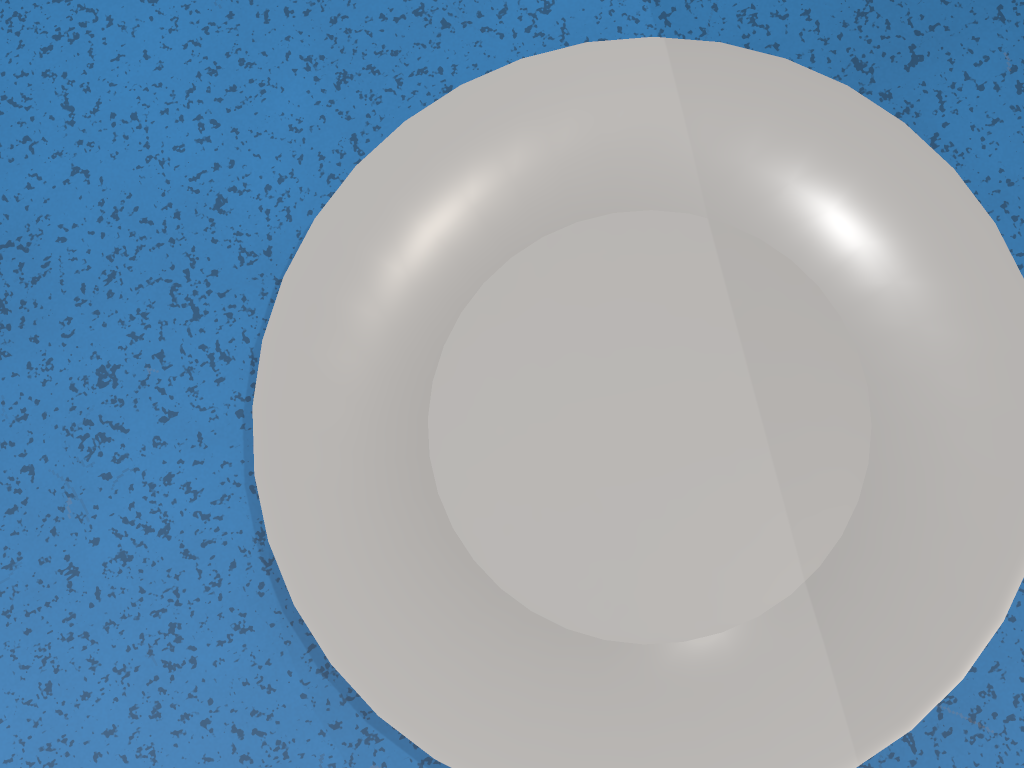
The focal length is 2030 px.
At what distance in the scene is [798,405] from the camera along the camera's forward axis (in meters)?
0.453

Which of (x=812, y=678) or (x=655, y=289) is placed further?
(x=655, y=289)

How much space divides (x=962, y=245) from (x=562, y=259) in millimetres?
90

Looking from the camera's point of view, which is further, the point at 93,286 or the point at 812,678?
the point at 93,286

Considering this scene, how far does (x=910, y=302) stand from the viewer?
450 millimetres

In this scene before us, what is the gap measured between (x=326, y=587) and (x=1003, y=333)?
0.158 metres

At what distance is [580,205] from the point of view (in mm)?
466

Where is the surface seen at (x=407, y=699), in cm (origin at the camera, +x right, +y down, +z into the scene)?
(-2.2, 6.8, 43.6)

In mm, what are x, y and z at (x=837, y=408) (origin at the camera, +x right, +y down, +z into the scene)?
(73, 5, 452)

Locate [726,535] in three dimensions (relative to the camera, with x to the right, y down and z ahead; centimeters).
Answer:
(4.7, 3.3, 44.8)

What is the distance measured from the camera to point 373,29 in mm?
485

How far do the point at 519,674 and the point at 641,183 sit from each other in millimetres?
115

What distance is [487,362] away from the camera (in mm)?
461

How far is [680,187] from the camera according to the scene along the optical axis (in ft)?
1.521

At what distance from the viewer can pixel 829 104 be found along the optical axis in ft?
1.501

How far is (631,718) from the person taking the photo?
0.434m

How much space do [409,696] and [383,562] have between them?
0.030m

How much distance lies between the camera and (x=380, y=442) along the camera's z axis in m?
0.454

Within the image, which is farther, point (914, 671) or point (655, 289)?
point (655, 289)

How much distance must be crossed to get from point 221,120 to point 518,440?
0.350 ft
